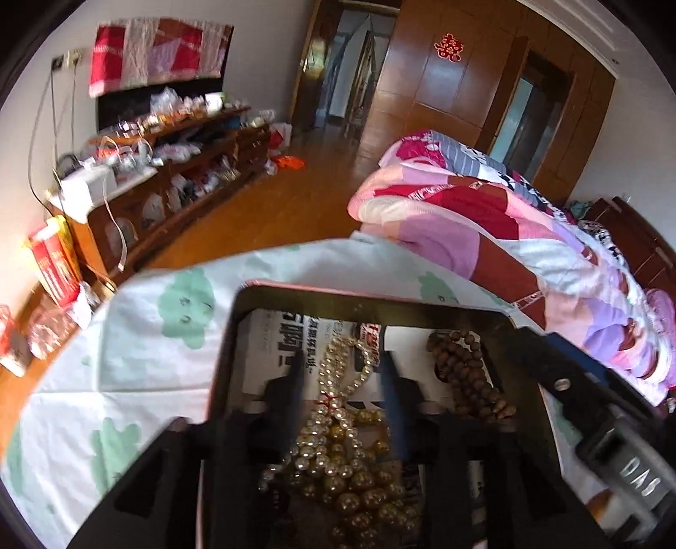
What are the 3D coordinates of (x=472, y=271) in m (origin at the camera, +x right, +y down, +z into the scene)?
(0.218, -0.032, 0.393)

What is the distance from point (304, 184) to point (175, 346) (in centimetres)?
182.0

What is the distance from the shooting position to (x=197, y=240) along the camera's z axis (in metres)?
1.10

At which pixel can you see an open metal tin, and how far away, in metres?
(372,298), 0.158 metres

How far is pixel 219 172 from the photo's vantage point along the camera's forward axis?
1.27 metres

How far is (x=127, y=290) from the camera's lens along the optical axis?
0.15 metres

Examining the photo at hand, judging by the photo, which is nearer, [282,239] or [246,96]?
[282,239]

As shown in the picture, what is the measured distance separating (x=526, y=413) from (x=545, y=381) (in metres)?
0.09

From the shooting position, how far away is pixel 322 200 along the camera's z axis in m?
1.65

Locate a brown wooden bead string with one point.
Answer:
(465, 380)

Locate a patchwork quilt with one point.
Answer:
(486, 220)

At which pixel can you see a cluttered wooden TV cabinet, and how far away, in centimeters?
[169, 169], 84.2 centimeters

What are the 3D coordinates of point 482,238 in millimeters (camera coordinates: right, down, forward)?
(261, -98, 423)

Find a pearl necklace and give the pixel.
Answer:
(338, 393)

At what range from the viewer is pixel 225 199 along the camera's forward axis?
1387 millimetres

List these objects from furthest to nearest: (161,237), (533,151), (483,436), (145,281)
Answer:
(533,151) → (161,237) → (145,281) → (483,436)

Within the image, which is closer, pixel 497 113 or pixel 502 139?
pixel 497 113

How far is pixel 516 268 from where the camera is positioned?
407 millimetres

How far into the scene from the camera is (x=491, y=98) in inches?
71.39

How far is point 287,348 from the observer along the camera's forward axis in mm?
162

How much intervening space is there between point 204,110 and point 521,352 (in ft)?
4.53

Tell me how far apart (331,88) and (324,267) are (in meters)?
4.02
